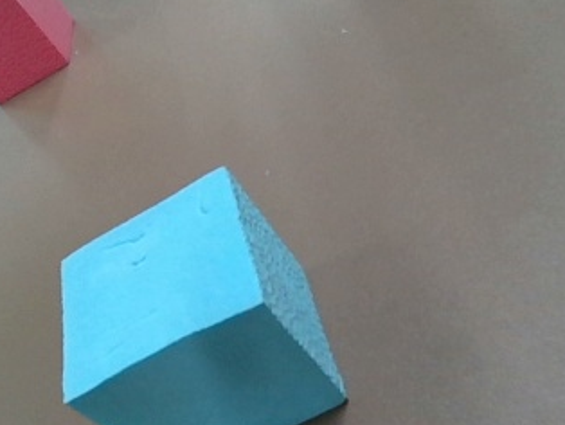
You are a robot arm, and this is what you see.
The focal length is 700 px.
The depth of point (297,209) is 283mm.
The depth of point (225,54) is 384mm.
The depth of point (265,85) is 349mm.
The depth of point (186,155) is 340mm.
